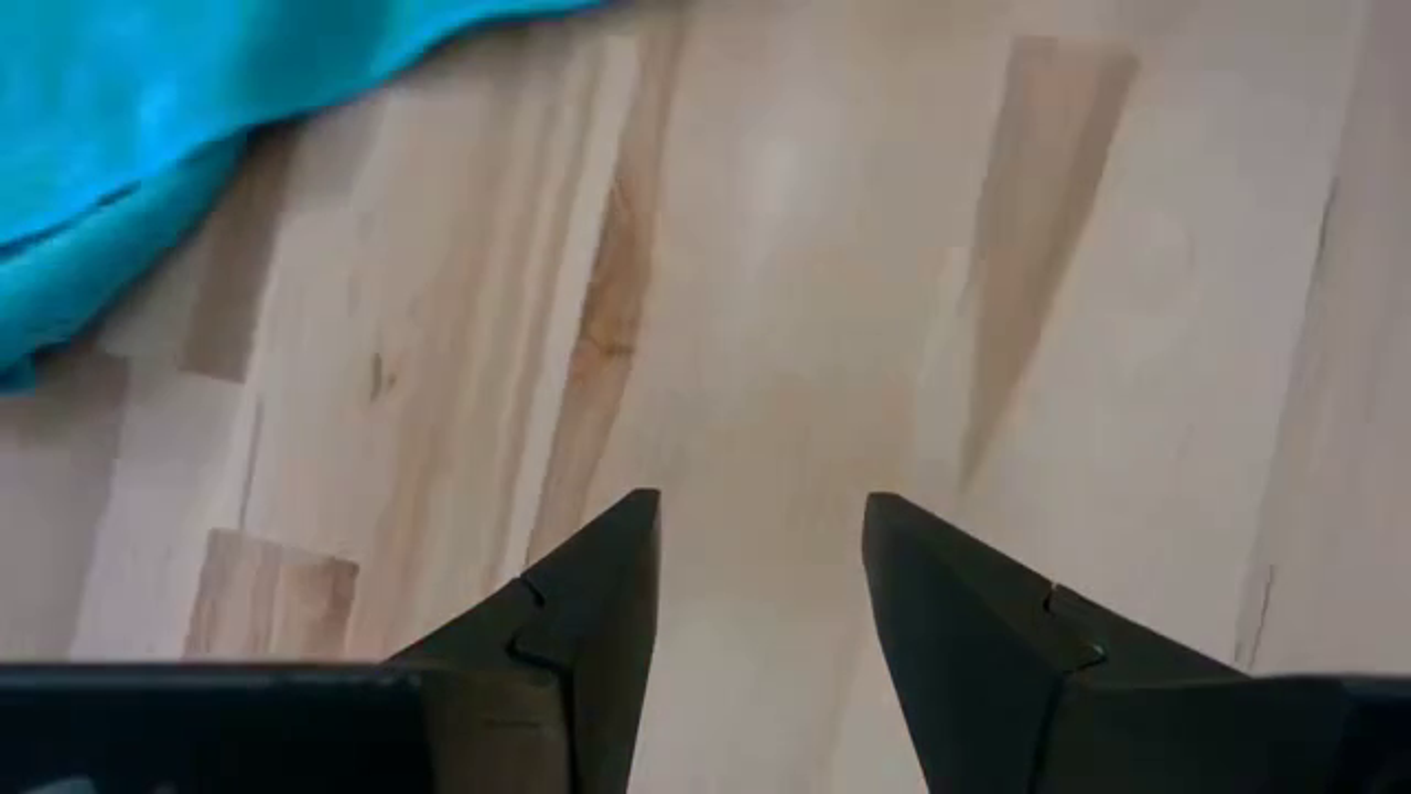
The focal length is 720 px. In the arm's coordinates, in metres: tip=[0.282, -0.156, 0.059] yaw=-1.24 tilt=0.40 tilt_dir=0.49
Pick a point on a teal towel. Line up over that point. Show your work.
Teal towel: at (139, 78)
Going straight down, the gripper lands at: (772, 494)
Offset right in the picture ≈ -0.158 m
Offset up in the picture ≈ 0.106 m
Picture right, in the arm's axes = (cos(yaw), sin(yaw)) = (cos(-1.24), sin(-1.24)) = (0.325, -0.946)
Picture up, in the arm's axes = (-sin(yaw), cos(yaw)) = (0.946, 0.325)
Move = offset right × picture right + offset up × picture up = -0.158 × (0.325, -0.946) + 0.106 × (0.946, 0.325) = (0.049, 0.184) m
New position = tip + move = (0.282, -0.156) + (0.049, 0.184) = (0.331, 0.028) m
Length of the move = √(0.049² + 0.184²) = 0.190 m
Lined up already (within 0.02 m)? 0.190 ≥ 0.02, so no
